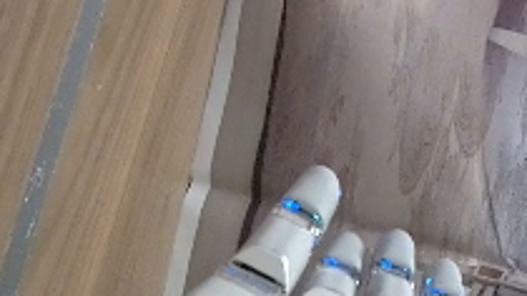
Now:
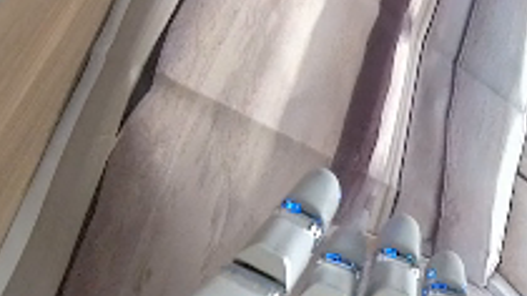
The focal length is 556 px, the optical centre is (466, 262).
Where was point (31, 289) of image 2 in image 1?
[239, 132]
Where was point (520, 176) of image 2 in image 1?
out of view
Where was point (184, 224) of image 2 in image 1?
[367, 46]
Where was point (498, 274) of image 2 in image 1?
out of view
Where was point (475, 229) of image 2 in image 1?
out of view
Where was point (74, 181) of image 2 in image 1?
[259, 16]
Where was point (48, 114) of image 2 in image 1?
out of view
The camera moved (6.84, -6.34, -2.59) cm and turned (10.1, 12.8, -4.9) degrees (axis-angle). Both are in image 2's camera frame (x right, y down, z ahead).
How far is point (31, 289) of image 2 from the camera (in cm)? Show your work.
Same point in image 1: (239, 132)
Lens distortion: small, but non-square pixels can throw off triangulation
Depth by eye ≈ 44.4 cm
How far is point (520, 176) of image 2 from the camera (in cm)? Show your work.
Same point in image 1: out of view, so can't triangulate
Depth by eye ≈ 73.0 cm
